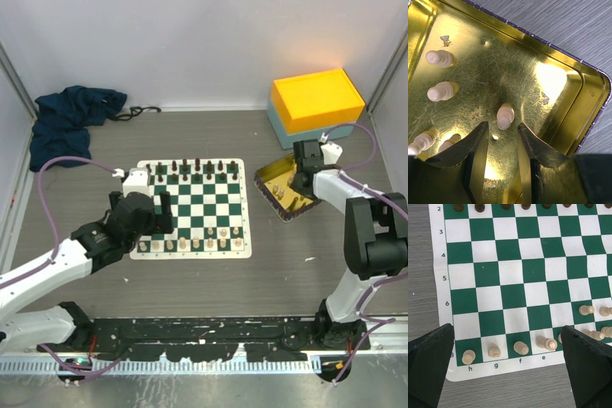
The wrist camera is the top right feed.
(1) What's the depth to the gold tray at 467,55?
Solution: 16.3 cm.
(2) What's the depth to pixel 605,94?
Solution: 11.7 cm.
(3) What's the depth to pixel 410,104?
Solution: 17.3 cm.
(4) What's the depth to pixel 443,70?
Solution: 16.6 cm.
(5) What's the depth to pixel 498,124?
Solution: 14.7 cm.
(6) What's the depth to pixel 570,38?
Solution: 16.3 cm.
